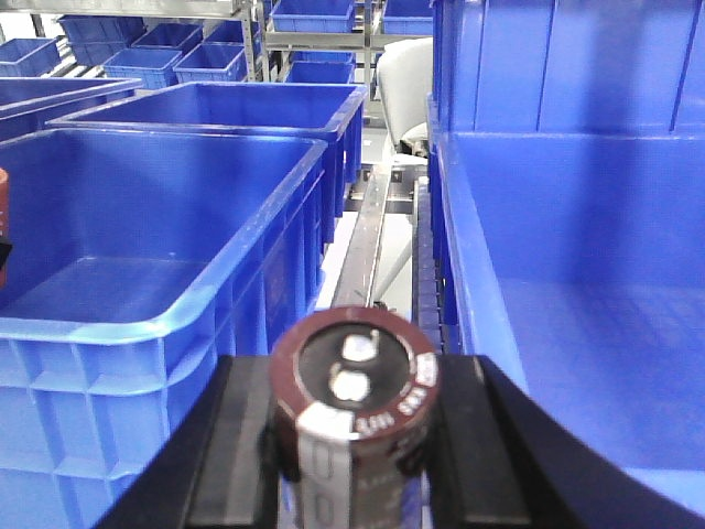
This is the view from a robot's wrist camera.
the narrow steel rail seen at 368,230 distance to camera (mm) = 726
the taller blue plastic bin seen at 573,287 distance to camera (mm) = 584
the point at 347,282 distance to camera (mm) = 584
the dark brown cylindrical capacitor seen at 355,380 distance to camera (mm) = 91
the point at 510,402 distance to camera (mm) = 91
the open blue plastic bin seen at 165,241 distance to camera (mm) = 648
camera-nearest of the point at 437,312 and the point at 293,481 = point at 293,481
the point at 4,152 compared to the point at 247,217, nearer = point at 4,152
